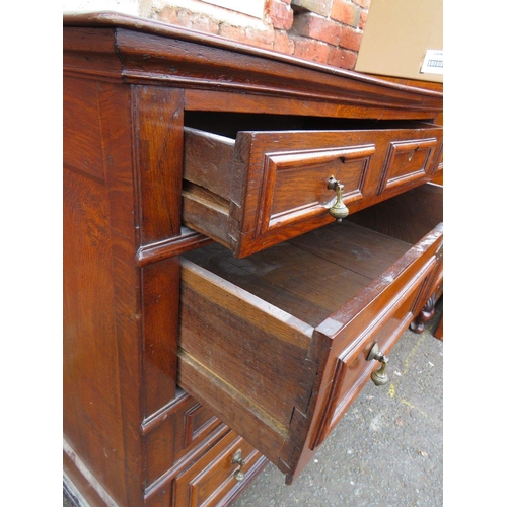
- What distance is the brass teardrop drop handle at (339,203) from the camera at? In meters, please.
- 0.839 meters
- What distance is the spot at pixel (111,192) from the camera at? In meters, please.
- 0.759 meters
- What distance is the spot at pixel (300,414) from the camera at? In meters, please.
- 0.762 meters
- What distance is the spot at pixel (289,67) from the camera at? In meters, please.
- 0.765 meters
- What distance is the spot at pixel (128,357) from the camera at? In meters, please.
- 0.866 meters
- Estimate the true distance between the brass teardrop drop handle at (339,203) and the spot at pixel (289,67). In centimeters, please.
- 23.0 centimeters
